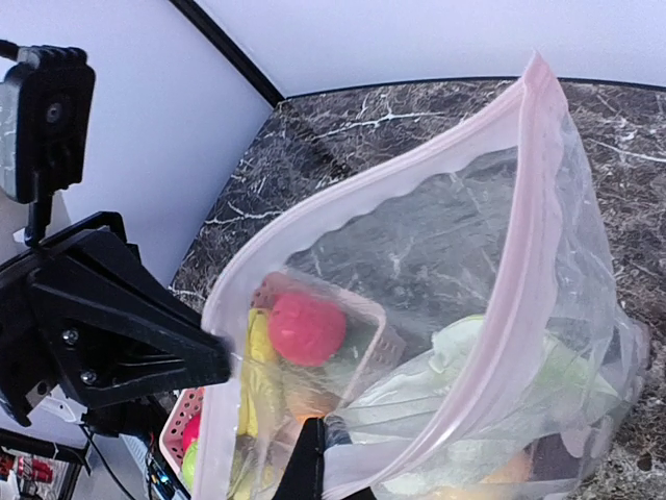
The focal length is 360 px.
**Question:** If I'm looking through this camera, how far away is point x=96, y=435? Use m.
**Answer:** 0.624 metres

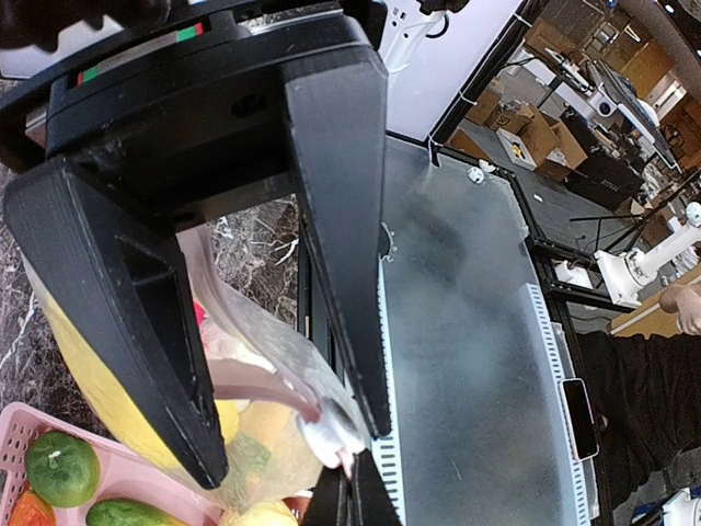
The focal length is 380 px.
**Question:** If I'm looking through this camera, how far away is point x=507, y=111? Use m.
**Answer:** 2.804 metres

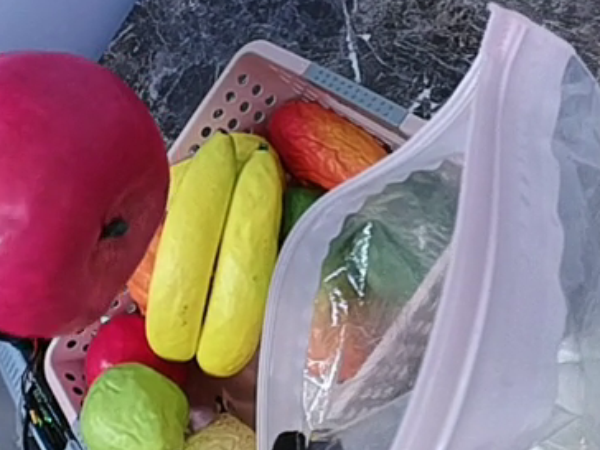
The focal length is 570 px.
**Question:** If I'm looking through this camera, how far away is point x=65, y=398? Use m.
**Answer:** 0.373 metres

